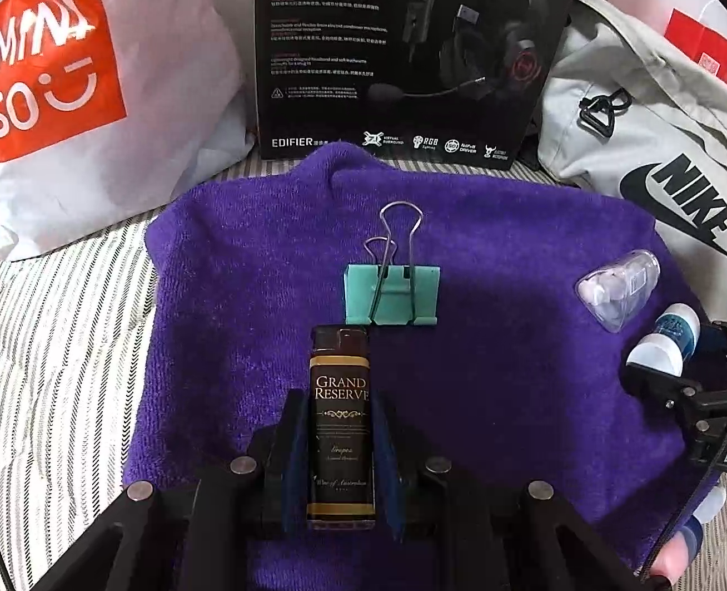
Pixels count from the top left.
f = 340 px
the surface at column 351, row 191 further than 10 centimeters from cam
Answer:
yes
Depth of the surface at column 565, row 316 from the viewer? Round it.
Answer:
17 centimeters
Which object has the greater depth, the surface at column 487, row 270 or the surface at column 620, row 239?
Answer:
the surface at column 620, row 239
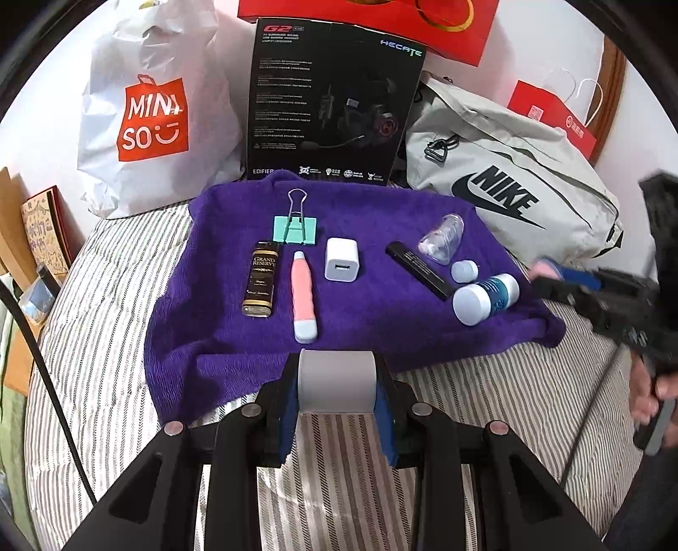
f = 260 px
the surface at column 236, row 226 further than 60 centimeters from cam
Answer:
no
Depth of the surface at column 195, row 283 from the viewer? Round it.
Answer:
17 centimeters
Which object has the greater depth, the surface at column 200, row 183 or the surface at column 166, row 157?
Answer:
the surface at column 200, row 183
